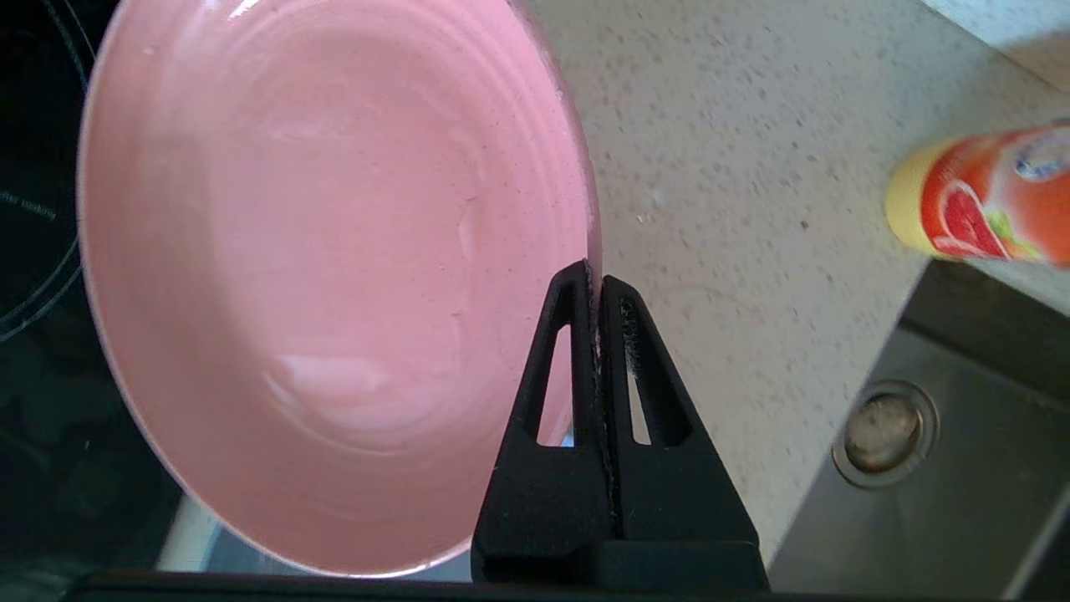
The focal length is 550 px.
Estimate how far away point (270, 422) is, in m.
0.19
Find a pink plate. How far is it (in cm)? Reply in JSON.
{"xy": [325, 284], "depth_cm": 19.1}
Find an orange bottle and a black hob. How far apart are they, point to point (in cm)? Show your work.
Orange bottle: at (987, 201), depth ≈ 21.4 cm
Black hob: at (33, 209), depth ≈ 20.7 cm
Gap in the image plane ≈ 37.1 cm
Depth gap = 21.4 - 20.7 = 0.7 cm
Straight-line distance = sqrt(gap in the image plane^2 + depth gap^2) = sqrt(37.1^2 + 0.7^2) = 37.1 cm
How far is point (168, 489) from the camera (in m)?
0.23
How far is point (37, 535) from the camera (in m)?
0.23
